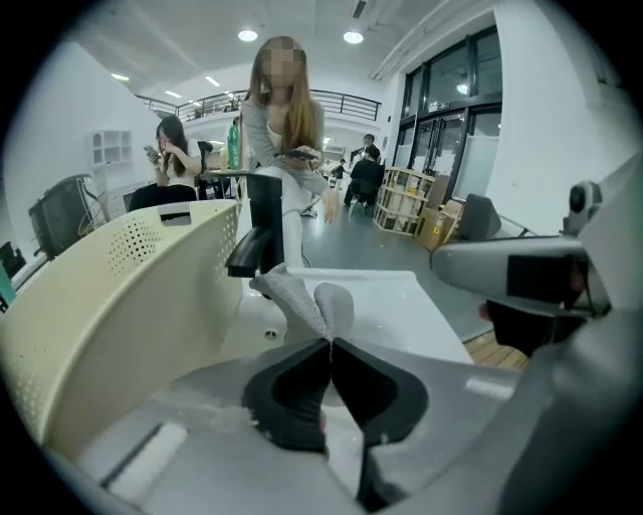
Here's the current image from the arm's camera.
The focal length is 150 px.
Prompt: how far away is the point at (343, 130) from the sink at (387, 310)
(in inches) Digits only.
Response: 227.0

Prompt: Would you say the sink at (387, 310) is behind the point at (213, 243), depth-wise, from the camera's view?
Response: yes

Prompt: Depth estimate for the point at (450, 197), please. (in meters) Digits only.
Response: 2.158

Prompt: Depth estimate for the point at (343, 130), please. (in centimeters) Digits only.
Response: 398.3

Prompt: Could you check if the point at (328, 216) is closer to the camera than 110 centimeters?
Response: yes

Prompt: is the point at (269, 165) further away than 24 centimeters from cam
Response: yes

